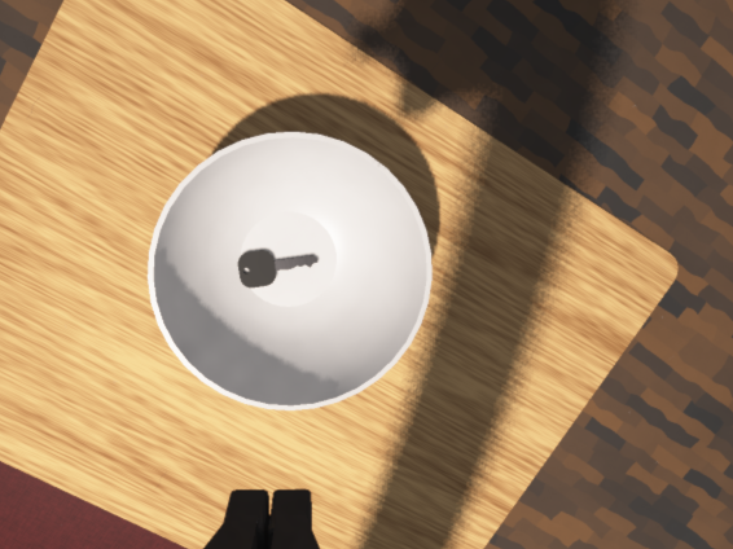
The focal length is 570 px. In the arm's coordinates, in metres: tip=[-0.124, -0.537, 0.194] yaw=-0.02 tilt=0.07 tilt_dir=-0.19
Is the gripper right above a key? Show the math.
Key: pixel (267, 267)
Where the gripper would land: (270, 279)
Error right in the picture ≈ -0.002 m
Error up in the picture ≈ 0.008 m
Picture right, in the arm's axes = (cos(yaw), sin(yaw)) = (cos(-0.02), sin(-0.02)) = (1.000, -0.020)
Picture up, in the arm's axes = (-sin(yaw), cos(yaw)) = (0.020, 1.000)
Move = error right · picture right + error up · picture up = -0.002 · (1.000, -0.020) + 0.008 · (0.020, 1.000) = (-0.002, 0.008) m
Goal = tip + move = (-0.124, -0.537) + (-0.002, 0.008) = (-0.126, -0.529) m
Distance to move = √((-0.002)² + 0.008²) = 0.008 m
Lined up (within 0.02 m)? 0.008 < 0.02, so yes
